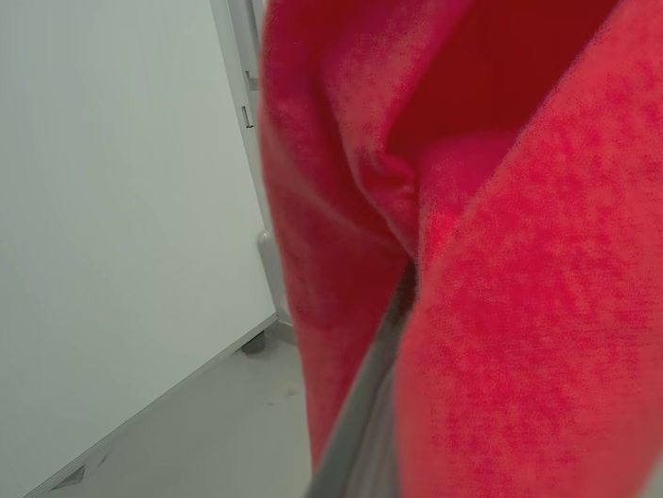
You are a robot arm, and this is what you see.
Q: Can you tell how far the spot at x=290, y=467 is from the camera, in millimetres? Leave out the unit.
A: 709
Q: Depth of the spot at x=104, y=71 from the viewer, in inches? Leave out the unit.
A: 23.7
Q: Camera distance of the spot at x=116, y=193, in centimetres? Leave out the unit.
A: 64.9
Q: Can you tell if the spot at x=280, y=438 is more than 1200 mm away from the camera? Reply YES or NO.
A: NO
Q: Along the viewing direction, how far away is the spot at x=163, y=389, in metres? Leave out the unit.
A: 0.767
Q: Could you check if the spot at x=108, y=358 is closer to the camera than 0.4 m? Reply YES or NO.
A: NO
